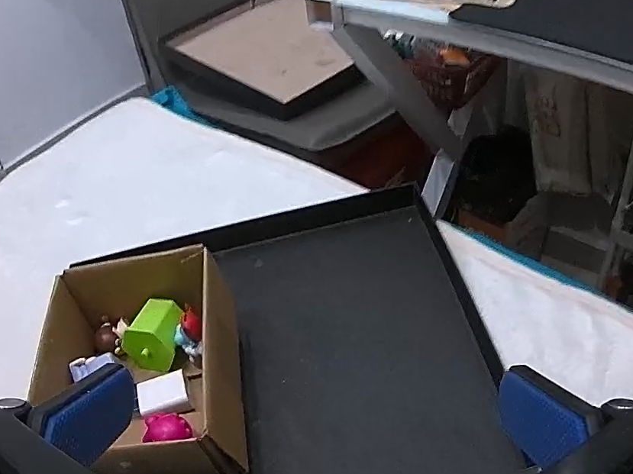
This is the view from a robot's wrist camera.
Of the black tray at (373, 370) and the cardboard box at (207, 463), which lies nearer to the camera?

The cardboard box

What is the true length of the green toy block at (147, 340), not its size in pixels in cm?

6.1 centimeters

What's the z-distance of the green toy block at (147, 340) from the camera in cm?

45.6 centimeters

